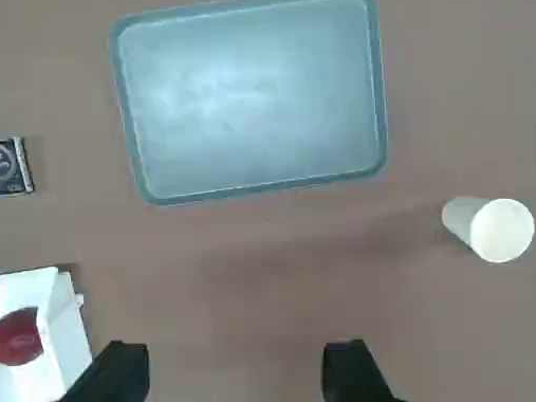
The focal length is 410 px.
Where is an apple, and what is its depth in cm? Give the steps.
Position in the image: (14, 340)
Endpoints: (9, 313), (16, 365)
Size in the image = sqrt((16 - 9)^2 + (365 - 313)^2) = 52 px
Real size ≈ 7.2 cm
Depth = focal length * real size / size in the image = 410 * 7.2 / 52 = 56.8 cm
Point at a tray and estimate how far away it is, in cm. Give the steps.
Position in the image: (252, 95)
Endpoints: (121, 113), (383, 76)
Size in the image = sqrt((383 - 121)^2 + (113 - 76)^2) = 265 px
Real size ≈ 35.8 cm
Depth = focal length * real size / size in the image = 410 * 35.8 / 265 = 55.4 cm
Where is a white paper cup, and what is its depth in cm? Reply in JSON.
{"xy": [492, 229], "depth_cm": 49.3}
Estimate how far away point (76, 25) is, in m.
0.53
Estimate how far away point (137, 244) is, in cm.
59.1
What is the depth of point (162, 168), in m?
0.57
